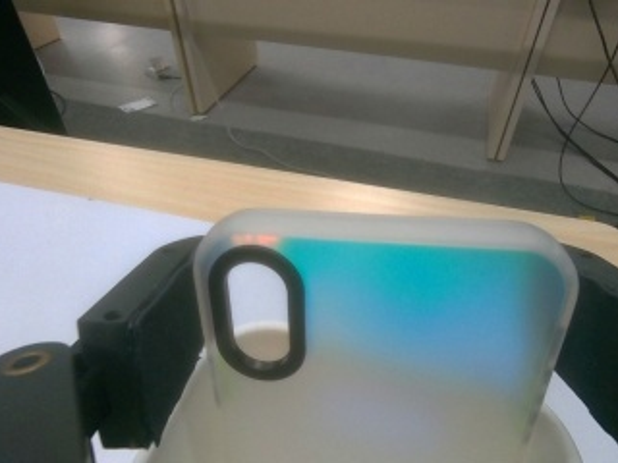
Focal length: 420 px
Input: So is the white bin at (356, 423) further from the camera than 0.4 feet, would you say?
Output: No.
Input: I'm trying to figure out if the spot at (450, 29) or the spot at (371, 64) is closer to the camera. Which?
Output: Between the spot at (450, 29) and the spot at (371, 64), the lens is nearest to the spot at (450, 29).
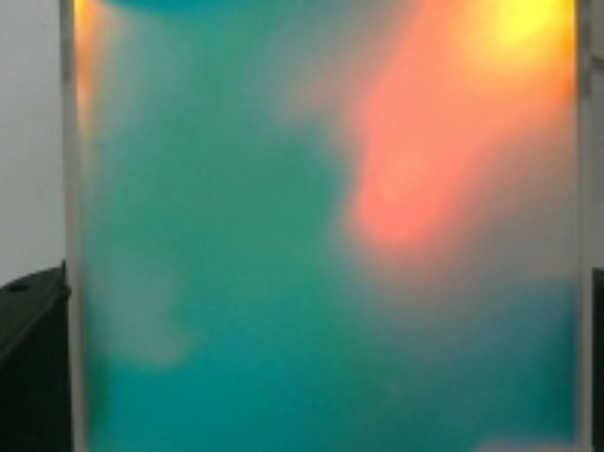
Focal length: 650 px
Input: So is the spot at (180, 260) further from the camera than 0.1 feet, would you say?
Output: Yes.
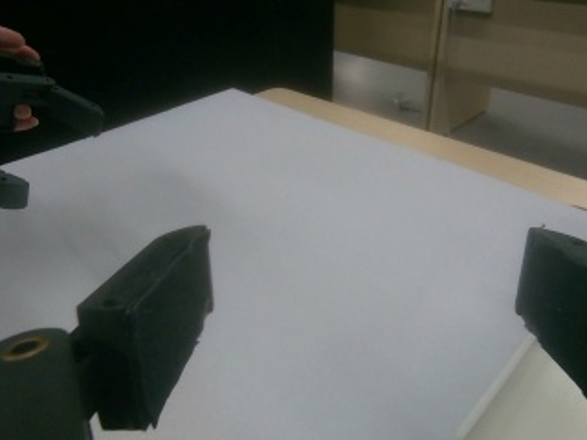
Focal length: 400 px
Input: So is the spot at (584, 153) further from the camera than 3 feet, would you say?
Output: Yes.
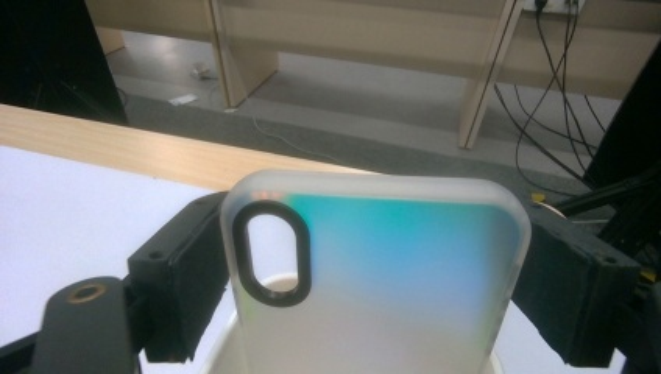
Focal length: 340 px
Input: So is the spot at (353, 256) further from the camera than 0.1 feet, would you say?
Output: Yes.
